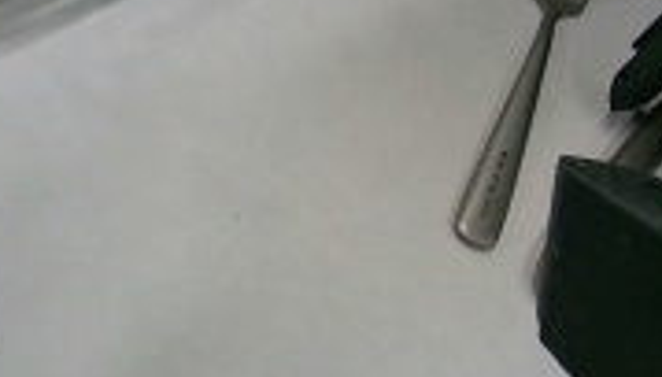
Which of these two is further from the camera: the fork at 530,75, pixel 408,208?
It would be the fork at 530,75.
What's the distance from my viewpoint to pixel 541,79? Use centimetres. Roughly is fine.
The camera is 30 cm from pixel 541,79.
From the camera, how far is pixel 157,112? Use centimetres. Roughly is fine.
Around 23 cm.
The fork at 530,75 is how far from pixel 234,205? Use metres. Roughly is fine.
Just about 0.13 m.
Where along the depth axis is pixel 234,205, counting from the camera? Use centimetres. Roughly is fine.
Around 22 cm.
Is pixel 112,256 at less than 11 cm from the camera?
nope
